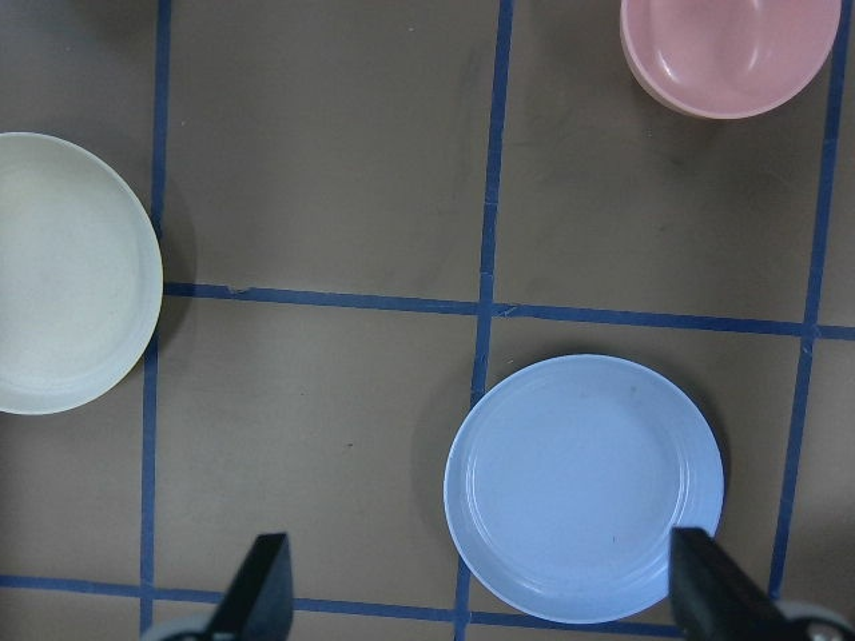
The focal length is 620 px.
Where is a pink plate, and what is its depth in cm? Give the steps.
Pixel: (714, 59)
Opposite edges: (627, 59), (824, 59)
Size in pixels = 824 − 627 = 197 px
Physical size ≈ 12.7 cm
Depth = focal length × physical size ÷ size in pixels = 620 × 12.7 ÷ 197 = 40.0 cm
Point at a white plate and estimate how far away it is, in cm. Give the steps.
Pixel: (583, 457)
Opposite edges: (498, 596), (661, 378)
Size in pixels = √((661 − 498)² + (596 − 378)²) = 272 px
Physical size ≈ 20.1 cm
Depth = focal length × physical size ÷ size in pixels = 620 × 20.1 ÷ 272 = 45.8 cm
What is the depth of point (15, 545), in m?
0.487
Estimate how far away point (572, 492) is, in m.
0.470
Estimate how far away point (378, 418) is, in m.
0.472
